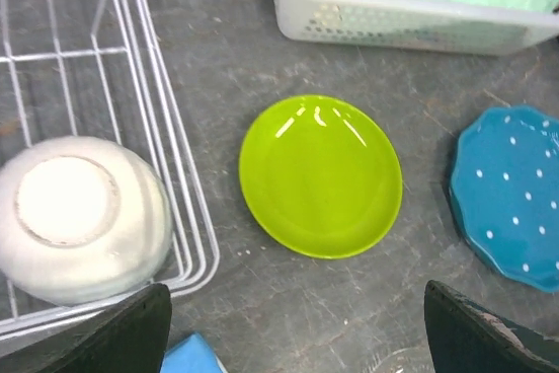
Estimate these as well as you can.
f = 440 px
Is more or less of the blue dotted scalloped plate @ (x=529, y=196) found on the photo's left half than on its right half?
[a] less [b] more
Answer: a
Would turning the camera to the left make the small white squarish dish @ (x=75, y=214) drift toward the edge of the frame?
[a] no [b] yes
Answer: a
